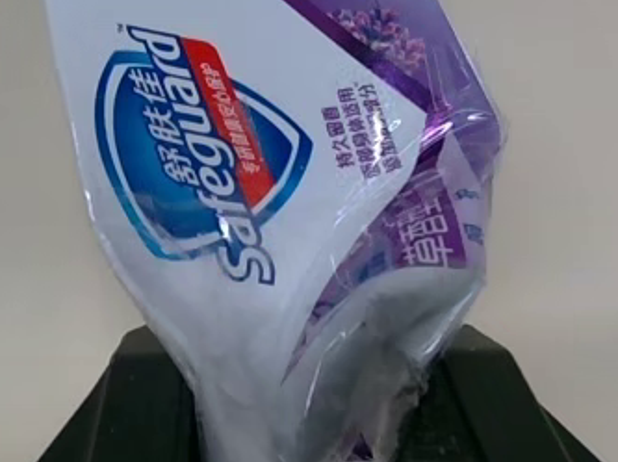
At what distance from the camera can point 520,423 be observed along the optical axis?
6.9cm

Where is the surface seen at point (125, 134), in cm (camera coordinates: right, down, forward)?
(-2.1, -1.1, 8.1)

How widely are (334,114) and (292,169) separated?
1.1 cm

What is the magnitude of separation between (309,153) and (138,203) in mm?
21

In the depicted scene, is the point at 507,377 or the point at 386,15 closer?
the point at 507,377

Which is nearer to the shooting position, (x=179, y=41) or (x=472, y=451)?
(x=472, y=451)

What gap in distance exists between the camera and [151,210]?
77 millimetres

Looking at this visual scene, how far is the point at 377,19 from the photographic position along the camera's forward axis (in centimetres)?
10.4

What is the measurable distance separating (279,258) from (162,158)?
1.8cm

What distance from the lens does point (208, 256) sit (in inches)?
2.95

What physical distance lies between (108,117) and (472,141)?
0.04 metres

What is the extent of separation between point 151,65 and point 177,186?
0.061 feet

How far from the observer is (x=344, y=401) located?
0.244ft

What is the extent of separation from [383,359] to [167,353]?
2.3 centimetres

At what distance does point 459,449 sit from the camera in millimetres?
68

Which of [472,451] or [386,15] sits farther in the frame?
[386,15]

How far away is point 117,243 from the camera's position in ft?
0.25

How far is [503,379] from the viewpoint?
0.07m

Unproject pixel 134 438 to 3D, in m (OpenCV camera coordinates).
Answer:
(-0.015, 0.018, 0.061)

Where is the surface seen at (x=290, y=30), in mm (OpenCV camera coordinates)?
(-3, -27, 97)

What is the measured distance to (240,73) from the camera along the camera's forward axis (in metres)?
0.09
